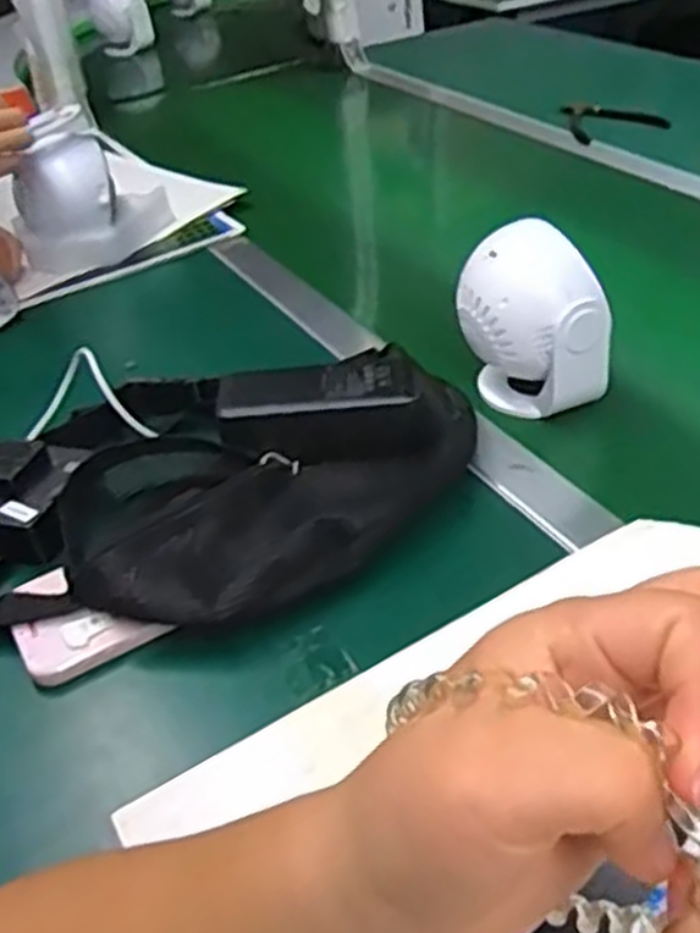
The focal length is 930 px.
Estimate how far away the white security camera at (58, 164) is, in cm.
89.6
